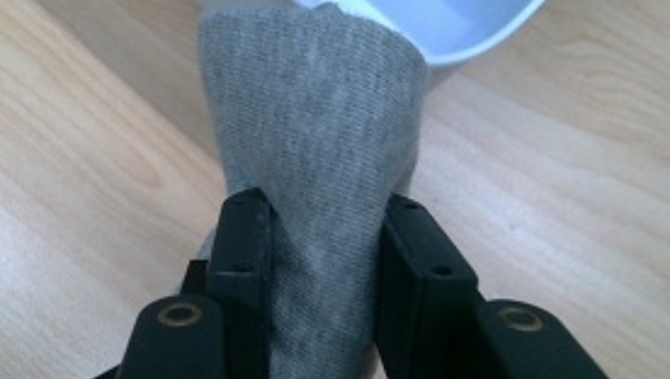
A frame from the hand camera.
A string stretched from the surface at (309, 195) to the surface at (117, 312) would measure 13.5 cm.
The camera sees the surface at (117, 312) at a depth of 18.9 cm.
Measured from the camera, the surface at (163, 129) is 20.3 cm away.
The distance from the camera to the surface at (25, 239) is 18.8 cm.
